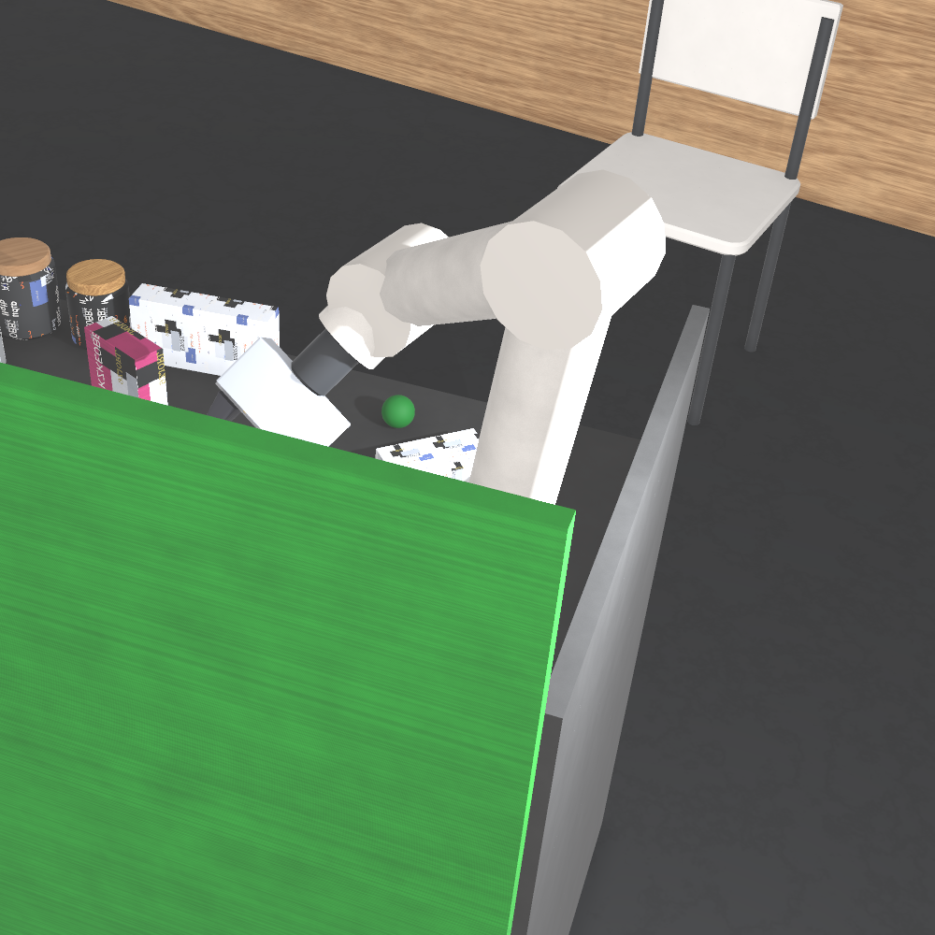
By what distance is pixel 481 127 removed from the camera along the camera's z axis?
165.55 inches

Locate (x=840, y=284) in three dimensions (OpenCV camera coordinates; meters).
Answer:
(1.010, -0.495, 3.526)

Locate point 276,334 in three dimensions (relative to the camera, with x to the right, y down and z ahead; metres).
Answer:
(-0.239, -0.167, 1.626)

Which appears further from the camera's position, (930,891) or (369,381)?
(930,891)

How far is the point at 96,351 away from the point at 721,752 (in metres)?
1.287

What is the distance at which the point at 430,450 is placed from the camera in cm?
149.9

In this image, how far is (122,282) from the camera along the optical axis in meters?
1.641

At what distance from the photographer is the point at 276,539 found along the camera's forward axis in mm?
881

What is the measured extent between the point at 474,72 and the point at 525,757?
3.682 m

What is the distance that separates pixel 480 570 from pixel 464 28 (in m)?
3.699

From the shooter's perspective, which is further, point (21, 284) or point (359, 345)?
point (21, 284)

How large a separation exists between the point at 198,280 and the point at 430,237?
221.8cm

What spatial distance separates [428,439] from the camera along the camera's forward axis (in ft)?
4.968

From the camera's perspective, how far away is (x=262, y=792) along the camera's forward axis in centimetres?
105.2

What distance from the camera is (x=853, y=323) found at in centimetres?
336.2

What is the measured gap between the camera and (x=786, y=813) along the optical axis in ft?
6.871

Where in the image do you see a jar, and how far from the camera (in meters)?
(95, 295), 1.622 meters

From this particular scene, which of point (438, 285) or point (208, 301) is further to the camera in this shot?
point (208, 301)
